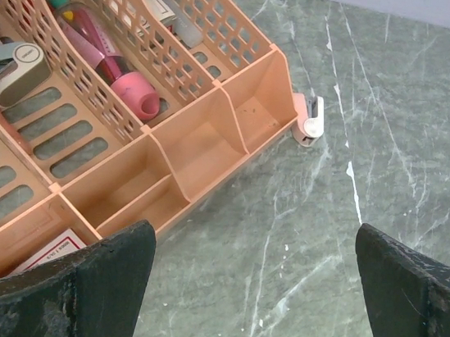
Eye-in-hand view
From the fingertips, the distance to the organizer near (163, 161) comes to 17.9 centimetres.
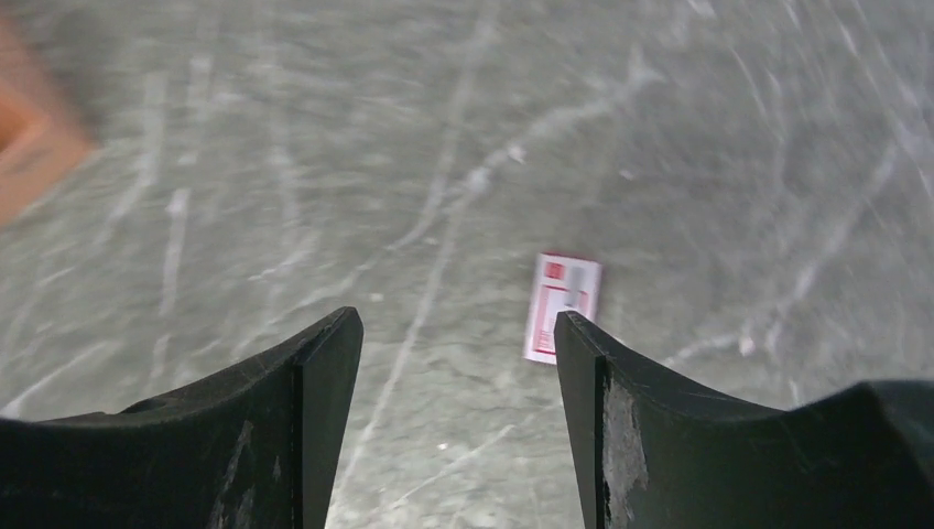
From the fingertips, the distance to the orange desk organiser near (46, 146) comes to 39.6 centimetres.
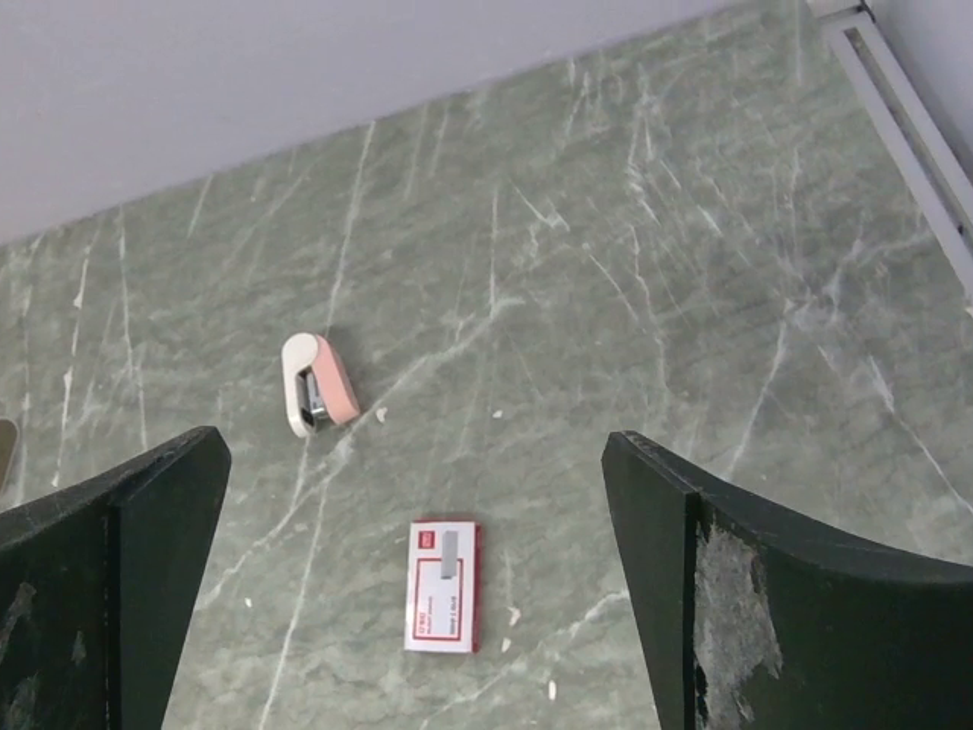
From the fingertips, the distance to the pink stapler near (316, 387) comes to 28.6 centimetres.
